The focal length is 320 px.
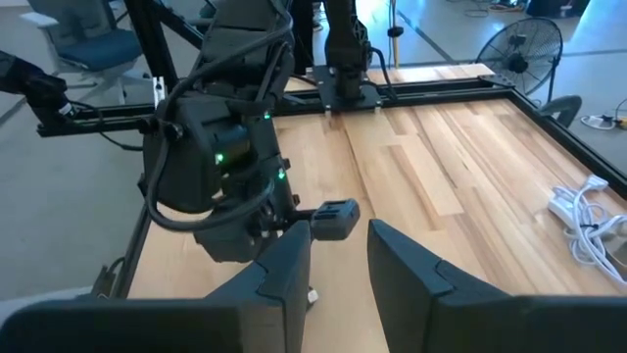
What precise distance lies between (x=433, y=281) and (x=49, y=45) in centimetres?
283.1

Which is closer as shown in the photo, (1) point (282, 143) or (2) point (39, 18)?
(1) point (282, 143)

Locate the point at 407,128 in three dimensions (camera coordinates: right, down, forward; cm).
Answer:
(19.4, -10.0, 63.8)

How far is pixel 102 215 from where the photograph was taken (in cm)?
158.4

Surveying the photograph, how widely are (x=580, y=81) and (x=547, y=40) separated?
86.0 centimetres

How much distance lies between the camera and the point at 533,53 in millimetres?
2069

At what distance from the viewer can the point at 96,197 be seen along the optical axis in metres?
1.679

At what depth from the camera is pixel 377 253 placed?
0.092 m

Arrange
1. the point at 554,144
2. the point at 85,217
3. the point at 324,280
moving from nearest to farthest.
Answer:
the point at 324,280 < the point at 554,144 < the point at 85,217

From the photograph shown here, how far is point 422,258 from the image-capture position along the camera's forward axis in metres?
0.076

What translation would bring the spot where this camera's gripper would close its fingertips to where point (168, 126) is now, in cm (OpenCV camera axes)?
(-10.8, -5.5, 10.9)

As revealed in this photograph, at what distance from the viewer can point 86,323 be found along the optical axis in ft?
0.114

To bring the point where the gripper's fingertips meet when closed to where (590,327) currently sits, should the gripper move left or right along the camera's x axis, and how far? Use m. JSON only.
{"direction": "right", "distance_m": 0.021}

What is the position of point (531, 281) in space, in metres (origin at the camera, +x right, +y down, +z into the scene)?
(0.273, 0.128, 0.389)

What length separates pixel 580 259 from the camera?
1.328ft

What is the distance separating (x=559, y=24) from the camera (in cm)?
356.2

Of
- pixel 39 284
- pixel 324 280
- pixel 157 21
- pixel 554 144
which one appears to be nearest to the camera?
pixel 324 280

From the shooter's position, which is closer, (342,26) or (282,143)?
(342,26)

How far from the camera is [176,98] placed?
22.7 cm

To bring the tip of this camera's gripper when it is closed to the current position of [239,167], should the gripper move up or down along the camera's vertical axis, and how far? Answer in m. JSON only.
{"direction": "up", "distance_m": 0.028}

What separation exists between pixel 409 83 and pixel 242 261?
0.622m

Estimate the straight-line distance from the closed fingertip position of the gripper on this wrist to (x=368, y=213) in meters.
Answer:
0.378

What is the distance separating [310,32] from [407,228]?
85.5 centimetres

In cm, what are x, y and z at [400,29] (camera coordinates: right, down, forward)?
(35.6, -59.2, 125.7)

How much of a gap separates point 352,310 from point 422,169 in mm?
285

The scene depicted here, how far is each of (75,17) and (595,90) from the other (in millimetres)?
3902

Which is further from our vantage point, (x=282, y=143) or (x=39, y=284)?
(x=39, y=284)
